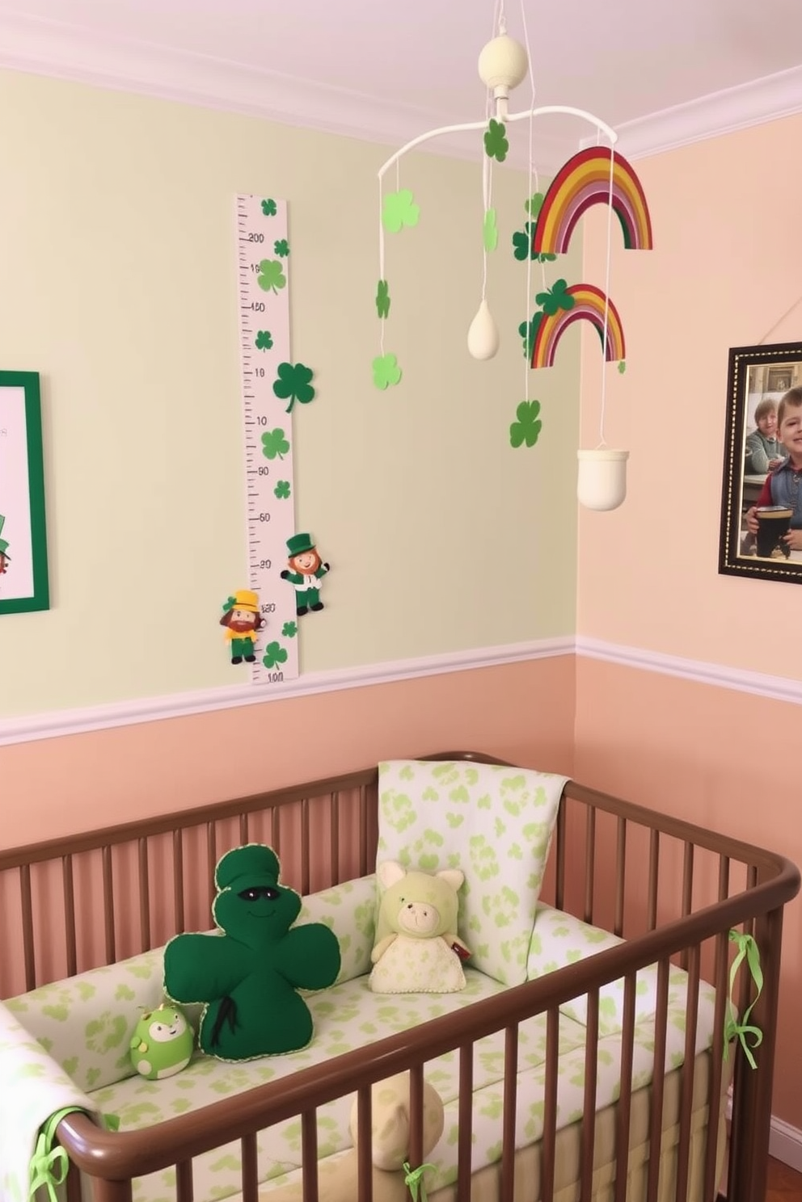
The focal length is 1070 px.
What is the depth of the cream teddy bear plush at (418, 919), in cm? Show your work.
Edge pixels: (393, 861), (393, 994)
Physical span ≈ 26.3 cm
Span in the image = 994 − 861 = 133 px
Distance from the camera = focal length × physical span / span in the image = 1070 × 26.3 / 133 = 211.6 cm
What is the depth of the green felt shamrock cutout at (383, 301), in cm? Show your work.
Edge pixels: (382, 279), (382, 319)
Physical span ≈ 5.9 cm
Span in the image = 319 − 279 = 40 px
Distance from the camera = focal length × physical span / span in the image = 1070 × 5.9 / 40 = 157.8 cm
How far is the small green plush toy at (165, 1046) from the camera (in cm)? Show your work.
Edge pixels: (161, 1003), (161, 1080)
Physical span ≈ 13.1 cm
Span in the image = 1080 − 1003 = 77 px
Distance from the camera = focal length × physical span / span in the image = 1070 × 13.1 / 77 = 182.0 cm
